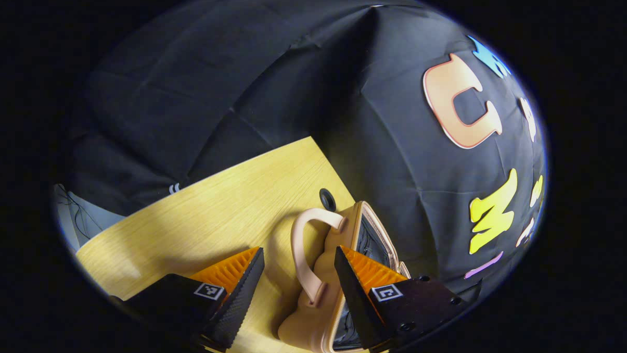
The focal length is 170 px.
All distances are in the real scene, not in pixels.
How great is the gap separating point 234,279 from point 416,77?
1.500 feet

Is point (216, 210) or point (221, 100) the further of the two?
point (221, 100)

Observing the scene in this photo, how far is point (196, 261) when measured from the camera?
0.079m

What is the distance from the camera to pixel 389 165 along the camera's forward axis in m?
0.366

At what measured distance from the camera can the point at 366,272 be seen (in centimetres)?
8.7

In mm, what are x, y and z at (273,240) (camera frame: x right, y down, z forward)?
(-39, 73, 151)

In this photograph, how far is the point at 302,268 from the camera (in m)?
0.125

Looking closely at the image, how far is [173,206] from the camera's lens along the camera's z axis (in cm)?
8.3

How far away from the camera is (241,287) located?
6.6 cm

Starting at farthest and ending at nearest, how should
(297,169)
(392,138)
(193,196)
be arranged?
(392,138) > (297,169) > (193,196)

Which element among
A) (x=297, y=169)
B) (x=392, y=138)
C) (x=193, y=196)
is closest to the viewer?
(x=193, y=196)

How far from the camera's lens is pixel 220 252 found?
0.326ft

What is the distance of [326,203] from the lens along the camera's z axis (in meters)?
0.287

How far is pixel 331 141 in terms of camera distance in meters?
0.392

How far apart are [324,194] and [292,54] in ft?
1.161

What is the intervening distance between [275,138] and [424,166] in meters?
0.405

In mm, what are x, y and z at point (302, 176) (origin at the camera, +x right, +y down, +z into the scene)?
(-17, 0, 258)

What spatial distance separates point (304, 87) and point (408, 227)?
0.523m

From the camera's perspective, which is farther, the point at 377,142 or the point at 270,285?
the point at 377,142

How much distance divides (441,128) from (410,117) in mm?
89

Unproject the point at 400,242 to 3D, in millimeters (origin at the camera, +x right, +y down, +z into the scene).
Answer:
(294, 250, 456)

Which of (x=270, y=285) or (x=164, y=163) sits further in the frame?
(x=164, y=163)

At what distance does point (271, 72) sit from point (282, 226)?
1.216 ft
